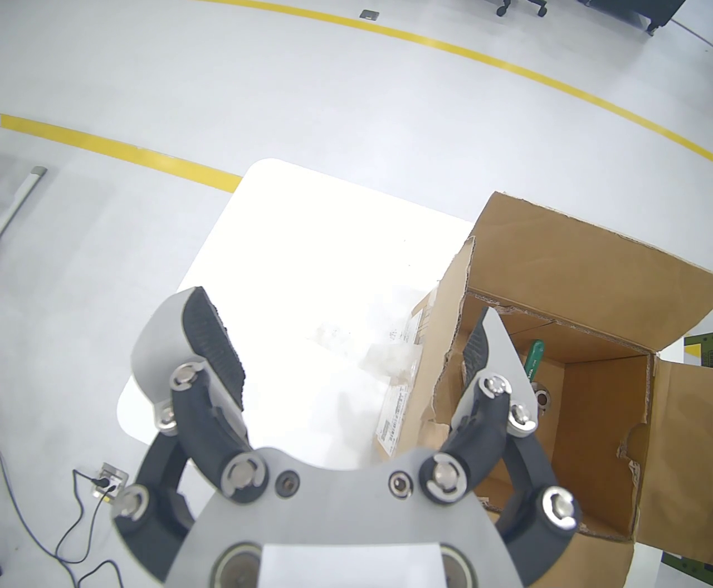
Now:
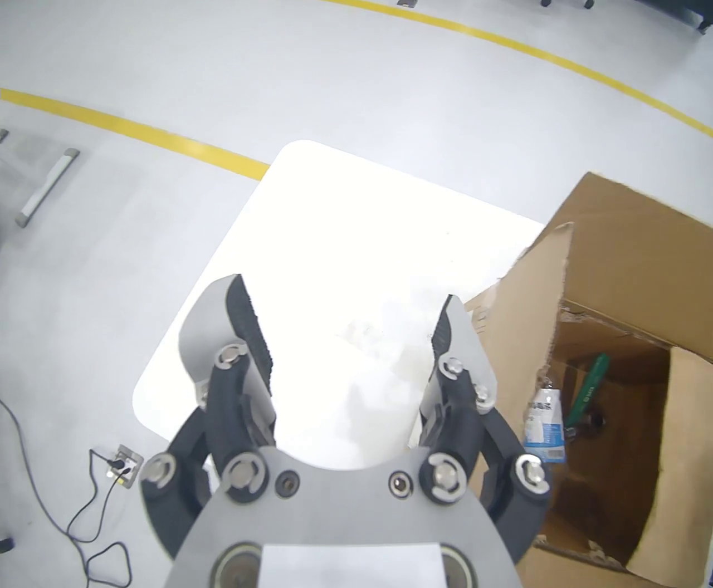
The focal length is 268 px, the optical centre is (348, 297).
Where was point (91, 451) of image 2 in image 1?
[75, 471]
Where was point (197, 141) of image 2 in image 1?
[167, 155]
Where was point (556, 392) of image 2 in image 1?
hidden
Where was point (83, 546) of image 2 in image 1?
[72, 567]
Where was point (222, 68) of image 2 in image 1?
[190, 82]
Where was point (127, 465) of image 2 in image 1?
[112, 483]
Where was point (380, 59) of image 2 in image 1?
[345, 71]
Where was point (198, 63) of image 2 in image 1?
[165, 77]
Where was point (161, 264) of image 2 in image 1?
[136, 279]
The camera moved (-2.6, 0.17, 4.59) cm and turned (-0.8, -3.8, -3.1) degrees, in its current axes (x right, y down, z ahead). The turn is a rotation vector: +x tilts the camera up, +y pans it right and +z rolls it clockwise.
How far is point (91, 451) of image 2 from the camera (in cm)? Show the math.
In image 1: (75, 471)
Lens distortion: too large to triangulate
Depth by eye ≈ 91.7 cm
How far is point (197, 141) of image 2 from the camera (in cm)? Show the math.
In image 1: (167, 155)
Lens distortion: too large to triangulate
Depth by eye ≈ 130.8 cm
